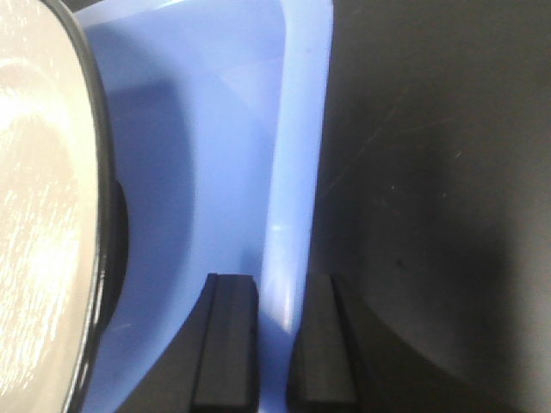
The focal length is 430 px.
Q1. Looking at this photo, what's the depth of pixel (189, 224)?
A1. 0.208 m

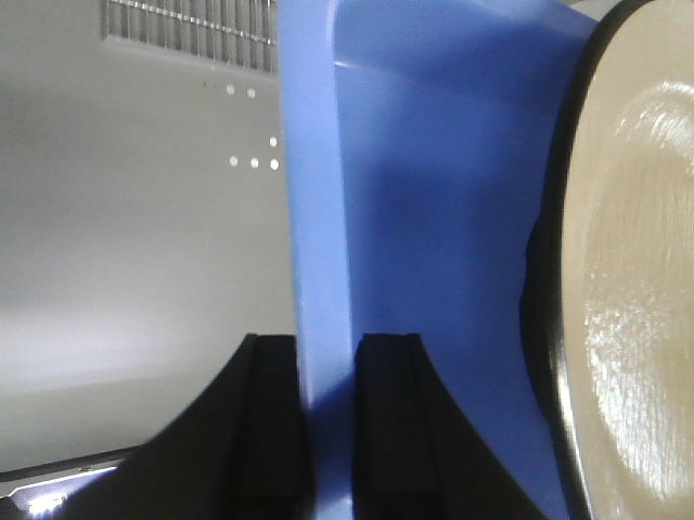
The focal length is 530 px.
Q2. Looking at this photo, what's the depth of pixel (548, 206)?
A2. 0.123 m

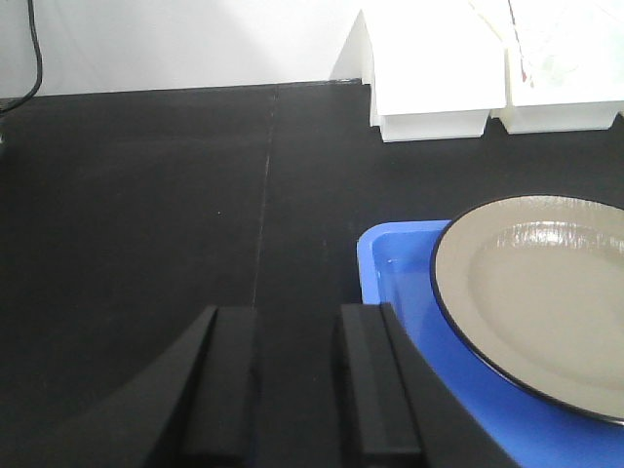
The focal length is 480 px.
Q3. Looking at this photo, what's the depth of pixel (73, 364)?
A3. 0.398 m

